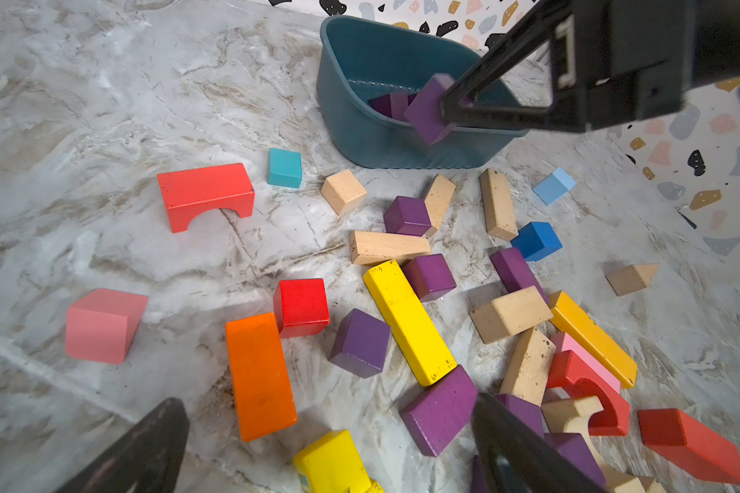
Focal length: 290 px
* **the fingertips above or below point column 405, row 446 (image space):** Above
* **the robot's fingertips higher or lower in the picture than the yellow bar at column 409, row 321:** Lower
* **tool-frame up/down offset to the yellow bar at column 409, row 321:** Down by 2.2in
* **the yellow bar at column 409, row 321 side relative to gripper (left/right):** Right
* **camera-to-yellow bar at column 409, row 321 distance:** 8.4in
